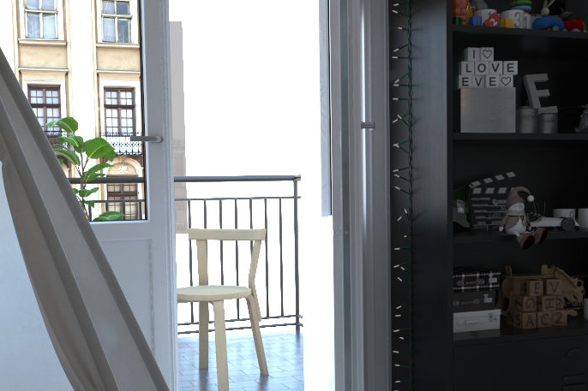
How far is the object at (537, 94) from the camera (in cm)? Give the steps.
Endpoints: (538, 73), (538, 109)
Real size: about 12.5 cm
Size in pixels = 109 - 73 = 36 px
Focal length: about 760 px
Depth = focal length * real size / size in pixels = 760 * 12.5 / 36 = 263.9 cm
